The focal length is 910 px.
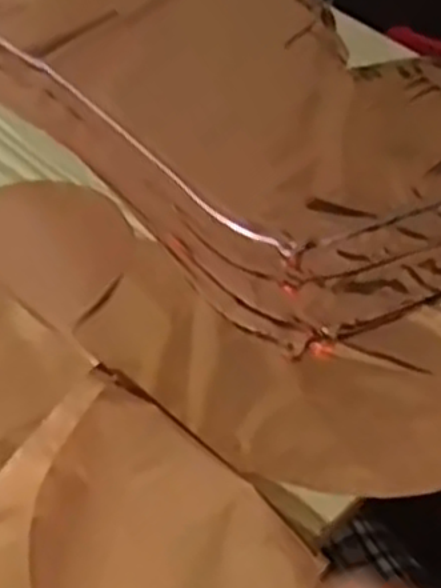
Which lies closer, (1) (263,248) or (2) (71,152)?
(1) (263,248)

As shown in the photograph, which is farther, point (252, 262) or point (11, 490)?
point (252, 262)

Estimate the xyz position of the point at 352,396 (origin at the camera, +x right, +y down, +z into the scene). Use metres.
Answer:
(0.061, 0.047, 0.414)

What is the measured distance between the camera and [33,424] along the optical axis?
40.2 cm

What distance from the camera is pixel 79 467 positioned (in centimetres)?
36.7

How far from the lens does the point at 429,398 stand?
411mm

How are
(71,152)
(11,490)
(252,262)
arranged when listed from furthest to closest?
(71,152), (252,262), (11,490)

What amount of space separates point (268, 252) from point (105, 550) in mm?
180

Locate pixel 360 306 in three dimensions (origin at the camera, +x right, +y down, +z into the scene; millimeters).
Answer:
(69, 6, 441)

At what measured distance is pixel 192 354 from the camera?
0.426 metres

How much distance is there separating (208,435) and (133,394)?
0.124ft

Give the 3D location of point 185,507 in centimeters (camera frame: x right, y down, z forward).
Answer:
(-1.4, 8.5, 36.2)

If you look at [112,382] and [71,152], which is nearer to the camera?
[112,382]

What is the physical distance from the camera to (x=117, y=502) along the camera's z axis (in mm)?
361

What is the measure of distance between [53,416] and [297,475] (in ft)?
0.350

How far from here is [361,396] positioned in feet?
1.354

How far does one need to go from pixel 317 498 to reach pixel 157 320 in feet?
0.394

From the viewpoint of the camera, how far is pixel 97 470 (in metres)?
0.368

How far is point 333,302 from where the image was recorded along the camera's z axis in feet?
1.448

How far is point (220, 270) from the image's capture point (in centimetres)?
46.1

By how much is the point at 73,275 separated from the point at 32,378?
2.58 inches

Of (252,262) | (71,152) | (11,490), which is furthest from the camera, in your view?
(71,152)

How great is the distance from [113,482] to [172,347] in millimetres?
83
